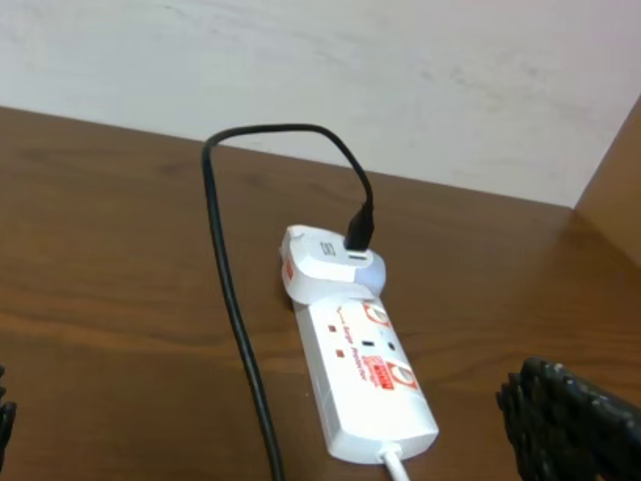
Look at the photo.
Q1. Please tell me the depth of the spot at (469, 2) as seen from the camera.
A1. 57.9 cm

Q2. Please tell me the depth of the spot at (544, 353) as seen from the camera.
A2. 43.7 cm

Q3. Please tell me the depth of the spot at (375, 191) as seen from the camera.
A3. 61.9 cm

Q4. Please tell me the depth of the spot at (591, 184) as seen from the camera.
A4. 73.3 cm

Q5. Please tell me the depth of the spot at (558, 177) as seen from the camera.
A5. 73.3 cm

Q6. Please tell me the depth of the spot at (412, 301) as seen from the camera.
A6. 44.6 cm

